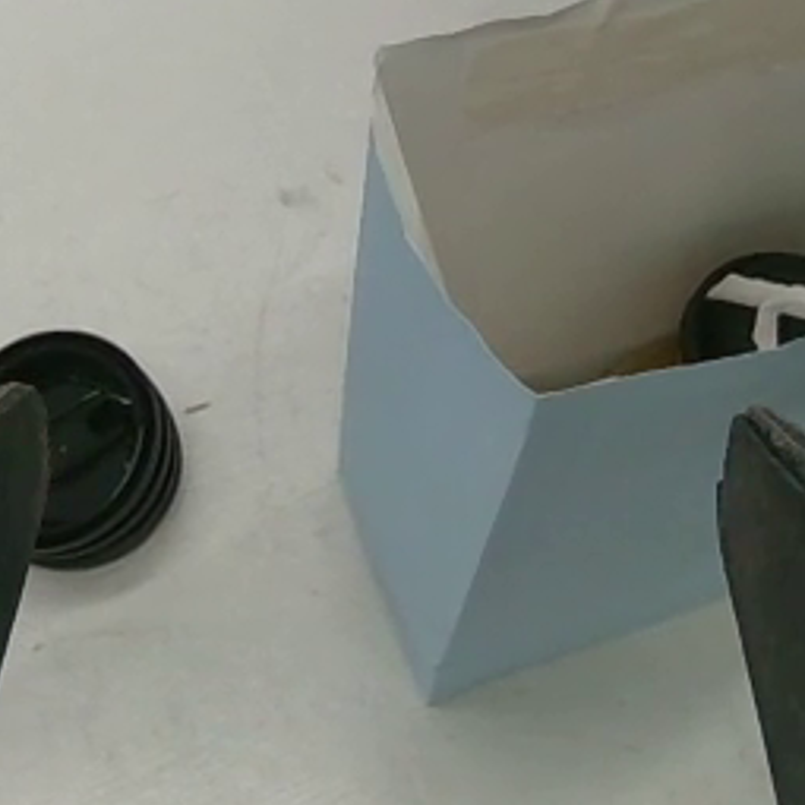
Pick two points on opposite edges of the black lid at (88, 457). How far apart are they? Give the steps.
Actual size: about 9.5 cm
Endpoints: (35, 337), (130, 551)
Size in pixels = sqrt((130 - 35)^2 + (551 - 337)^2) = 234 px
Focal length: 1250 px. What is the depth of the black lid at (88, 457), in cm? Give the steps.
Distance = focal length * actual size / size in pixels = 1250 * 9.5 / 234 = 50.7 cm
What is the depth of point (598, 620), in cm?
48.1
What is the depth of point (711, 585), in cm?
50.0
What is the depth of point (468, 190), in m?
0.405
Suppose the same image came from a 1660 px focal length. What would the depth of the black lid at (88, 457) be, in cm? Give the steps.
Distance = focal length * actual size / size in pixels = 1660 * 9.5 / 234 = 67.4 cm
